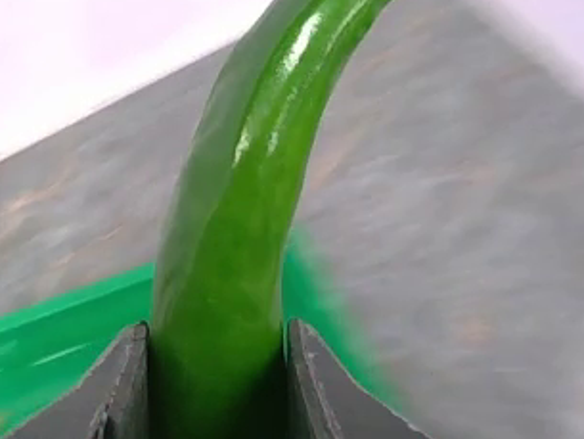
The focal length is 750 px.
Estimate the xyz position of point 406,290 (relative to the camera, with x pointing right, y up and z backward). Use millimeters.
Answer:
(87, -55, -583)

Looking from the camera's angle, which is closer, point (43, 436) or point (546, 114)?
point (43, 436)

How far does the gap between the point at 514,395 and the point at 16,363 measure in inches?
13.92

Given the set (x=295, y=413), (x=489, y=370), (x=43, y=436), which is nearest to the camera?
(x=43, y=436)

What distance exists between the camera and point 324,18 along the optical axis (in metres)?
0.114

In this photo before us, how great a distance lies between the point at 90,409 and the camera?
97 millimetres

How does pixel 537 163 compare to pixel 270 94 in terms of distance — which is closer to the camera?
pixel 270 94

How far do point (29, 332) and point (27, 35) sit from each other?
22.3 cm

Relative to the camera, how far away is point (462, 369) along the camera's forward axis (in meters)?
0.553

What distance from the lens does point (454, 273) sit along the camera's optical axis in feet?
1.953

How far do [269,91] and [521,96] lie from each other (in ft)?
2.075

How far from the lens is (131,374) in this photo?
0.371 feet

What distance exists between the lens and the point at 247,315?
0.393 feet

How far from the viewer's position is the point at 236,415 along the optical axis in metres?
0.123

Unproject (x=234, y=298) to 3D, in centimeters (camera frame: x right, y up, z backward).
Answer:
(-0.9, -1.2, -11.8)

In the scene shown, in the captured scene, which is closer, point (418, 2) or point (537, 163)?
point (537, 163)

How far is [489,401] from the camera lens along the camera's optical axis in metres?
0.542

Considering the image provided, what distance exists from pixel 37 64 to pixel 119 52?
79 millimetres

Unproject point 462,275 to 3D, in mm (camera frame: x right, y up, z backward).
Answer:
(131, -44, -595)

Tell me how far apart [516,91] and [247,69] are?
63.2cm

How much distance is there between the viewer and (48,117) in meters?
0.620

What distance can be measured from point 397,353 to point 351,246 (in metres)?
0.093

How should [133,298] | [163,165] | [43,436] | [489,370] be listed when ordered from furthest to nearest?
[163,165], [489,370], [133,298], [43,436]
